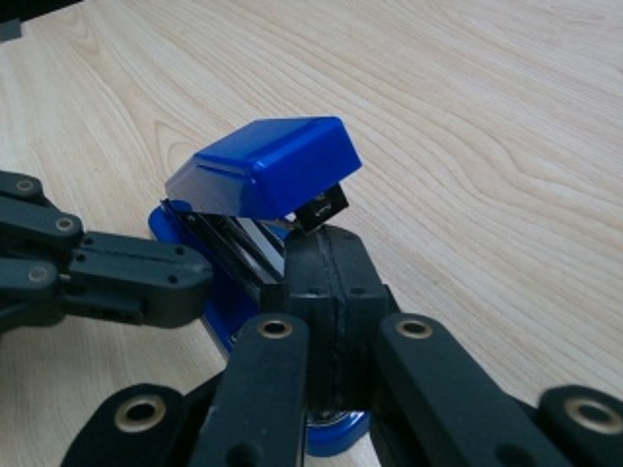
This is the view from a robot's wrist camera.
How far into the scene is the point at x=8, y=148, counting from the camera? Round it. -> 0.27 m
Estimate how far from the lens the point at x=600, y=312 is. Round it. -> 0.16 m
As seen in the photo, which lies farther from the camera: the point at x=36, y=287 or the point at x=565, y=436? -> the point at x=36, y=287
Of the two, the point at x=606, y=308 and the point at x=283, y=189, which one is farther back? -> the point at x=606, y=308
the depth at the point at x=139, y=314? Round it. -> 0.12 m
